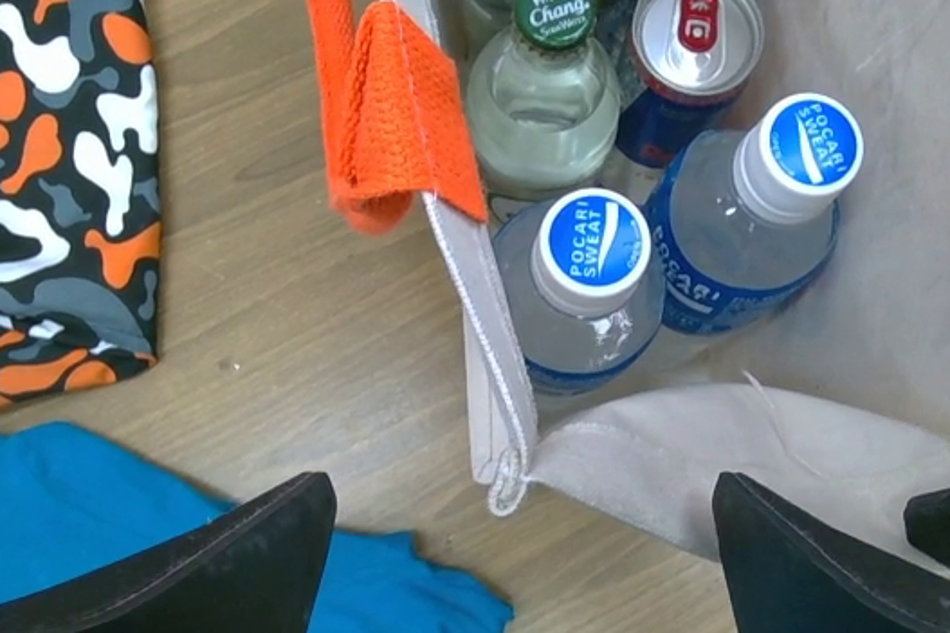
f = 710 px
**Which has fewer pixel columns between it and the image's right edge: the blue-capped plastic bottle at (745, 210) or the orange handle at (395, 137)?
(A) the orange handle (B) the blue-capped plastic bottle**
B

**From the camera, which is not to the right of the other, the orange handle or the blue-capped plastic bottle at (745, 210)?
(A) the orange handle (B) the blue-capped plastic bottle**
A

